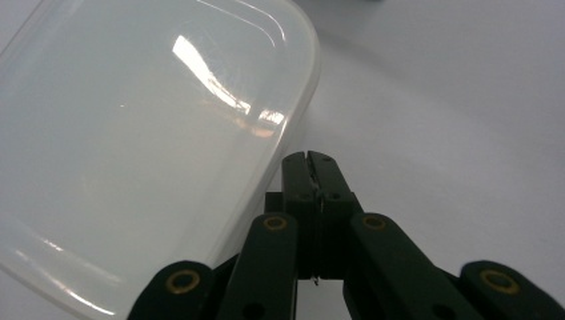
Query: What's the camera-distance offset of the surface at (308,38) beyond the surface at (184,264)?
(a) 11.2 centimeters
(b) 7.8 centimeters
(c) 16.0 centimeters
(d) 5.4 centimeters
Result: (a) 11.2 centimeters
Query: how about the surface at (479,143), is it farther than 7 centimeters from the camera
(a) No
(b) Yes
Result: (b) Yes
Query: Figure out the depth difference between the surface at (49,190) and the closer surface at (359,296)
(a) 24.6 centimeters
(b) 9.7 centimeters
(c) 15.4 centimeters
(d) 39.1 centimeters
Result: (b) 9.7 centimeters
Query: What's the distance from my viewpoint to the surface at (168,155)?
(a) 11.5 centimeters
(b) 16.7 centimeters
(c) 5.4 centimeters
(d) 7.9 centimeters
Result: (b) 16.7 centimeters
Query: Can you tell how far the surface at (205,248) is from the camera?
(a) 6.2 centimeters
(b) 15.1 centimeters
(c) 4.0 centimeters
(d) 9.6 centimeters
Result: (b) 15.1 centimeters
Query: How far are the surface at (308,38) and the surface at (184,264) from each other?
(a) 9.6 centimeters
(b) 23.6 centimeters
(c) 15.1 centimeters
(d) 6.2 centimeters
Result: (c) 15.1 centimeters
Query: If you stretched a string from the surface at (479,143) straight to the surface at (168,155), how long would it be?
(a) 17.2 centimeters
(b) 5.1 centimeters
(c) 31.5 centimeters
(d) 9.4 centimeters
Result: (a) 17.2 centimeters
Query: What's the as-the-crow-flies distance from the surface at (49,190) to the surface at (359,296)?
(a) 18.2 centimeters
(b) 37.5 centimeters
Result: (a) 18.2 centimeters
